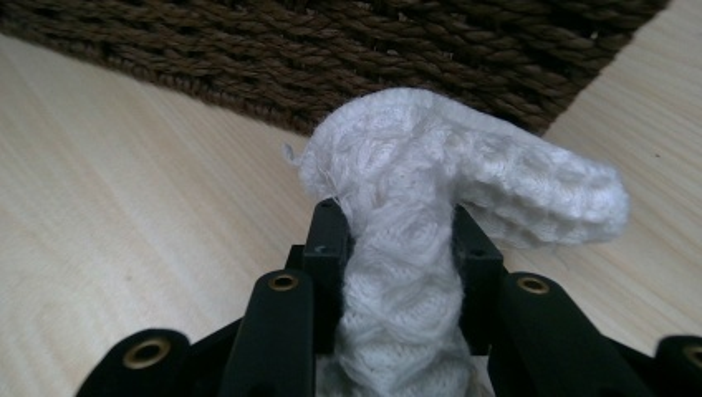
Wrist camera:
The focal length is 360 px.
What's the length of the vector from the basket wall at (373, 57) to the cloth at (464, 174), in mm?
52
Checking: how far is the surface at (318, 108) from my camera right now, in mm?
139
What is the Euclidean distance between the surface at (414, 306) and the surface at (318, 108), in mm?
93
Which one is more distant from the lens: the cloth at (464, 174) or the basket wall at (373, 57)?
basket wall
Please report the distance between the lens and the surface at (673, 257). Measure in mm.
136
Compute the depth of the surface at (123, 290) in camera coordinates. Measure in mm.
120
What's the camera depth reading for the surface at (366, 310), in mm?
70
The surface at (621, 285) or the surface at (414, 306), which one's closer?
surface at (414, 306)
